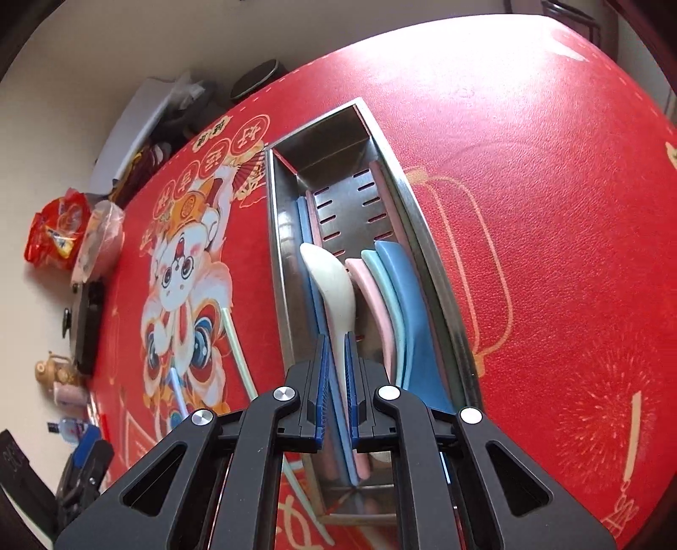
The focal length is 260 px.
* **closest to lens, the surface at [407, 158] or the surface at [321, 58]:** surface at [407, 158]
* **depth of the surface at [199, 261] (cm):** 27.3
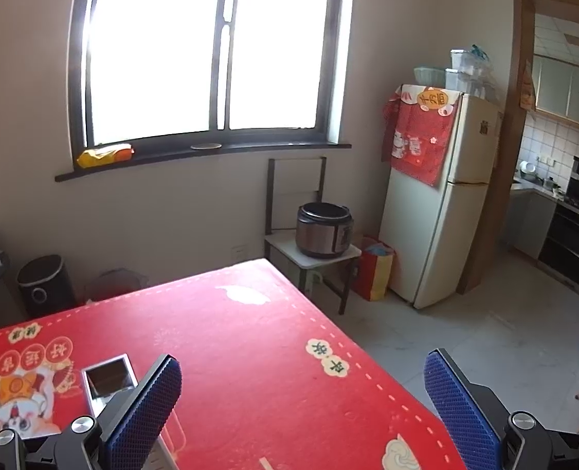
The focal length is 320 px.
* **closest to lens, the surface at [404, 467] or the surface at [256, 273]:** surface at [404, 467]
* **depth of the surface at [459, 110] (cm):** 140.0
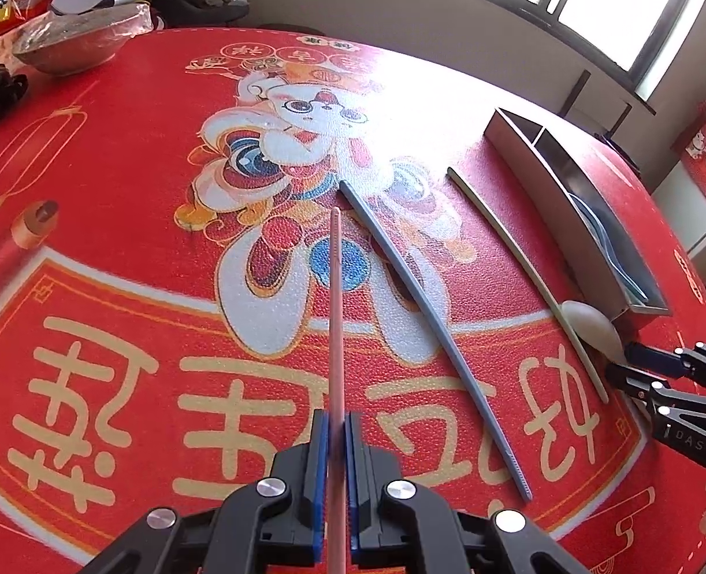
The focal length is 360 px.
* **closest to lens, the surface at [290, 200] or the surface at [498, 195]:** surface at [290, 200]
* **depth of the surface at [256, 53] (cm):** 38.6
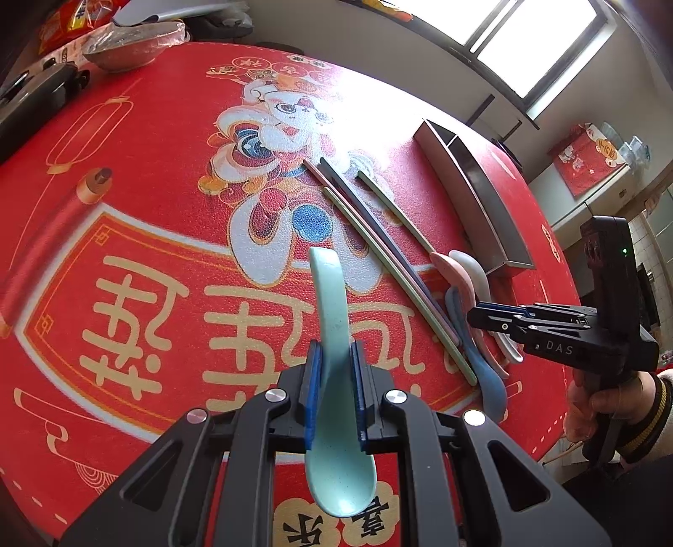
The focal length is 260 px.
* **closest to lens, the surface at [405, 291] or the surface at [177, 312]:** surface at [177, 312]
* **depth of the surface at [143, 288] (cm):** 13.5
